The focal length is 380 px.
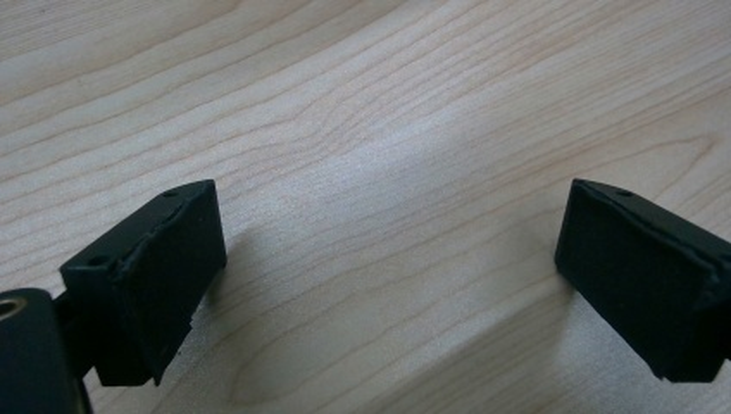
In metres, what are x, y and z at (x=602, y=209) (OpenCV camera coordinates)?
(0.047, 0.000, 0.074)

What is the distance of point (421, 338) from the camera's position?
0.098 m

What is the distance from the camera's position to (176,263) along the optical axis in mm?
72

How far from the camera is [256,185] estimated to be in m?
0.113

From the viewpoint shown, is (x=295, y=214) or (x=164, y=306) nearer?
(x=164, y=306)

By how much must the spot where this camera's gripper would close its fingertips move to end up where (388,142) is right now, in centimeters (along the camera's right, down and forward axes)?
(-0.3, -2.3, 0.7)

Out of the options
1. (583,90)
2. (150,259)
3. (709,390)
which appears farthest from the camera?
(583,90)

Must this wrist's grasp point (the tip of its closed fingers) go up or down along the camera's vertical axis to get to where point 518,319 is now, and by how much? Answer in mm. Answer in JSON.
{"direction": "down", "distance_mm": 28}

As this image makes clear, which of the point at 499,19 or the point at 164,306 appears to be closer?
the point at 164,306

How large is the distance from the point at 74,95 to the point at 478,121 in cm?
13.4

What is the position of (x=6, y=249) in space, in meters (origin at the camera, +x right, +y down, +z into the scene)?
(-0.102, 0.012, 0.105)

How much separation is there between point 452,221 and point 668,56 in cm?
10.3

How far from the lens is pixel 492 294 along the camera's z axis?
103 mm

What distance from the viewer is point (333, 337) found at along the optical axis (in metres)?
0.098

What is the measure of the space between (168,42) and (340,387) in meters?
0.127

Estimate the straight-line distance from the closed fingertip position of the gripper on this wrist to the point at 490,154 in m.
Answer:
0.035

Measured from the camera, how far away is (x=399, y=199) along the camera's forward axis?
112 millimetres

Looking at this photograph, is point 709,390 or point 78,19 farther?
point 78,19

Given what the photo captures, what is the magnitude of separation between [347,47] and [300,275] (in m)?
0.081

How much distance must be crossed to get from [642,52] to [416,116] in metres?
0.087

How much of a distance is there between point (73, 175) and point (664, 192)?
0.181 m

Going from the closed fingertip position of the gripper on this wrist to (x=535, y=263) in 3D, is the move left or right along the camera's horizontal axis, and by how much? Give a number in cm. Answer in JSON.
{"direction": "right", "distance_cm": 3.8}

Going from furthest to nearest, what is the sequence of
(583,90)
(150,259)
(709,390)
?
(583,90), (709,390), (150,259)

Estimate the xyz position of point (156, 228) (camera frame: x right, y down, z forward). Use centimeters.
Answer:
(-3.8, 0.4, 6.8)

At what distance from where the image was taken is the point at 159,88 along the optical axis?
12.5 centimetres

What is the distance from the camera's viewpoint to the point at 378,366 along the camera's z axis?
0.096 m

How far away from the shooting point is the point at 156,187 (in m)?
0.112
